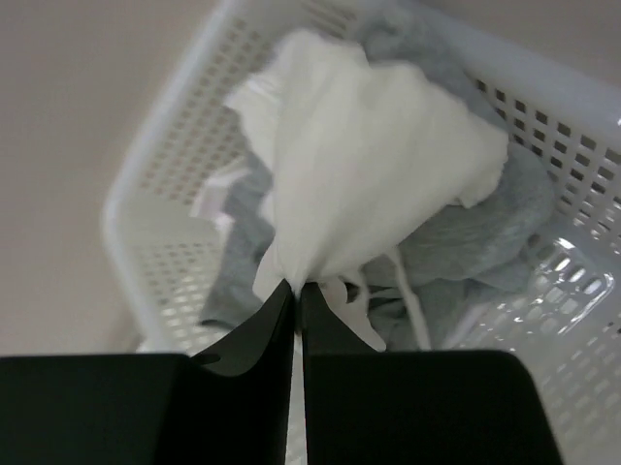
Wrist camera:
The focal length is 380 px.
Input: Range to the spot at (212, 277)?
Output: 12.4 inches
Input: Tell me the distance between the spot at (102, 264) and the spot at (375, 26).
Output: 13.1 inches
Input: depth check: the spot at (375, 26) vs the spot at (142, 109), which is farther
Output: the spot at (142, 109)
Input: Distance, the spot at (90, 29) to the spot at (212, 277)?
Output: 7.5 inches
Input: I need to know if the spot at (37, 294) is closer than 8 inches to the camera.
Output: nope
